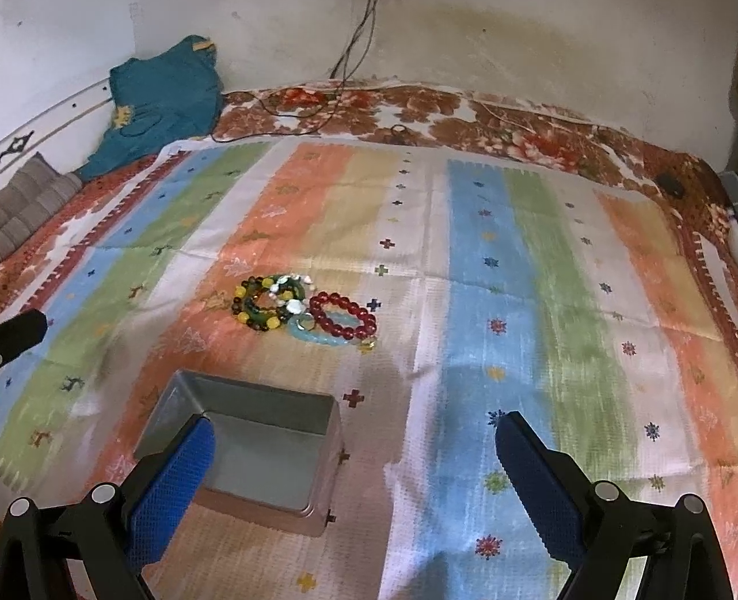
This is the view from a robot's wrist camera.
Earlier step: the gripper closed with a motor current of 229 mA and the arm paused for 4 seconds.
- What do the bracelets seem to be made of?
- They seem to be made of beads strung together.
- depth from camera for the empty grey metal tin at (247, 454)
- Measured from the camera, the empty grey metal tin at (247, 454) is 0.270 metres away.
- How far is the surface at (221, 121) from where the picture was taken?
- Relative to the camera, the surface at (221, 121) sits at a depth of 0.848 metres.
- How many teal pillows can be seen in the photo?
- There is one teal pillow.
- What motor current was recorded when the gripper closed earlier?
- 229 mA
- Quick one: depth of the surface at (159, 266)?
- In camera coordinates, the surface at (159, 266) has a depth of 0.444 metres.
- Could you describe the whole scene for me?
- Two black gripper arms with blue pads reach over a bed or padded surface covered with a colorful striped cloth. An open, empty grey container sits on the cloth near a small pile of beaded bracelets. Behind them are a floral fabric, a teal pillow, some dark cables and a pale wall.
